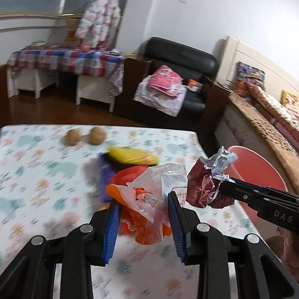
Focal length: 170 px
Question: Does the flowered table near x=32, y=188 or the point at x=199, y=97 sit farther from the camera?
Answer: the point at x=199, y=97

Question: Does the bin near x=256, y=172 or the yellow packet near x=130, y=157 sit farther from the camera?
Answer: the bin

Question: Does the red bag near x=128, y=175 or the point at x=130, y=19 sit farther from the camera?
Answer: the point at x=130, y=19

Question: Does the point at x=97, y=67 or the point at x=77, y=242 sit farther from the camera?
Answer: the point at x=97, y=67

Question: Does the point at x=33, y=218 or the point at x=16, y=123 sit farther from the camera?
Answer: the point at x=16, y=123

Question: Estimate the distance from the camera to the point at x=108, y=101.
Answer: 148.9 centimetres

